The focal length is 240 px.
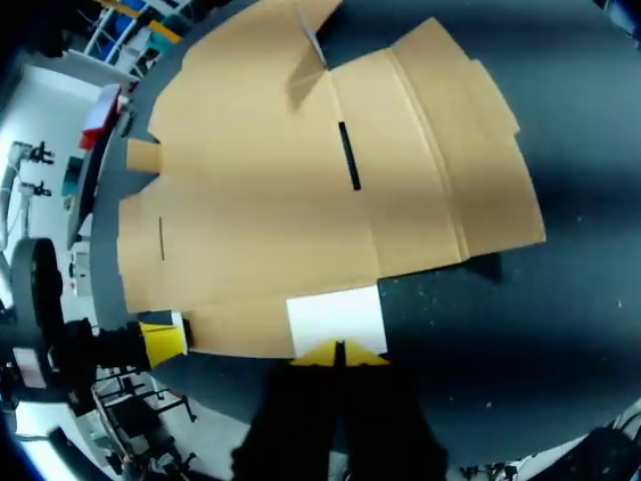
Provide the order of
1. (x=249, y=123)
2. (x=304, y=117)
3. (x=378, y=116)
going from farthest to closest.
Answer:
(x=249, y=123) → (x=304, y=117) → (x=378, y=116)

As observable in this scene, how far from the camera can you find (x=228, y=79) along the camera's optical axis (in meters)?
0.192

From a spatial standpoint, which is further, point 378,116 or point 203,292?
point 203,292

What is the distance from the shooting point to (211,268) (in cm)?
16.5

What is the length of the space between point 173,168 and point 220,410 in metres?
0.238

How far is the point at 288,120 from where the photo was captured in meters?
0.149

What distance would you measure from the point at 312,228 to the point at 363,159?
4.8 centimetres

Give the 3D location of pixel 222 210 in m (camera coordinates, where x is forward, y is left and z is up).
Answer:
(0.165, 0.072, 0.022)

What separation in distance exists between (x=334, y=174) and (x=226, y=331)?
12.9 cm

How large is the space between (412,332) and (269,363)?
9.2 cm

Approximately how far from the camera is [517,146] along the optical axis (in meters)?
0.087

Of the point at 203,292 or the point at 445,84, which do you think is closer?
the point at 445,84

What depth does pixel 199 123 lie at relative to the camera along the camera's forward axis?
198 millimetres

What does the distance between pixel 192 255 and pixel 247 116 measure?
120mm

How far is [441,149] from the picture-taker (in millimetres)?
106

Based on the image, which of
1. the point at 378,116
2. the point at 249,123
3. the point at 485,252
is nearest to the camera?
the point at 485,252

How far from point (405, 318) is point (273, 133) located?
143mm

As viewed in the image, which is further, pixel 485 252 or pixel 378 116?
pixel 378 116

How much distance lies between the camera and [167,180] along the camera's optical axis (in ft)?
0.687

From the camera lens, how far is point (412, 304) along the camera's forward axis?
0.350ft

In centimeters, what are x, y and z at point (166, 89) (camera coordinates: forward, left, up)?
(27.3, 25.7, 24.9)

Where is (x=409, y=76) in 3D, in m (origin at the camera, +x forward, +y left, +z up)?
(0.116, -0.053, 0.104)

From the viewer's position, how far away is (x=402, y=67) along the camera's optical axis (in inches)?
4.68
